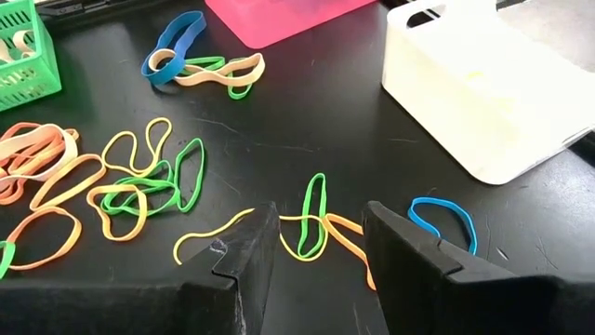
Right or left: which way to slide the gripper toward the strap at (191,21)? Hmm, left.
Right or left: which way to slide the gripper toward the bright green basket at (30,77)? Hmm, left.
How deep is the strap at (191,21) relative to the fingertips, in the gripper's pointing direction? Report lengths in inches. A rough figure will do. Around 15 in to go.
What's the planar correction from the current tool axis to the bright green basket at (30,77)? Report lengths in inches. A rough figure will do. The gripper should go 13 in to the left and 1 in up.
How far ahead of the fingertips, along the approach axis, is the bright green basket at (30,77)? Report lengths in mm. Estimated 262 mm.
